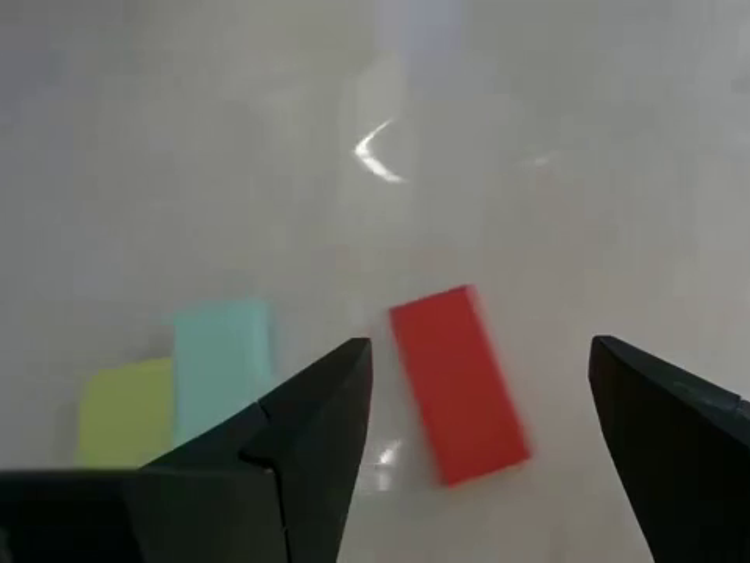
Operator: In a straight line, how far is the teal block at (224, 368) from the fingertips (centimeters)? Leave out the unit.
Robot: 9.8
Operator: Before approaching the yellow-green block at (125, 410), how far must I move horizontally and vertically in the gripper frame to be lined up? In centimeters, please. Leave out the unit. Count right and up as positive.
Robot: [-11.1, -3.9]
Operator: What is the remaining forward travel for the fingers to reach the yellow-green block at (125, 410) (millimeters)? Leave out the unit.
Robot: 37
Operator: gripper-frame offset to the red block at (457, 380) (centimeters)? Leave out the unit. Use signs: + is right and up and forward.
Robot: [-0.7, -3.4, 4.6]
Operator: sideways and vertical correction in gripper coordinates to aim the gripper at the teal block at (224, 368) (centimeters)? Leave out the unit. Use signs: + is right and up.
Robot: [-8.2, -2.9]
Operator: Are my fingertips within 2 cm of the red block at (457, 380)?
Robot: no
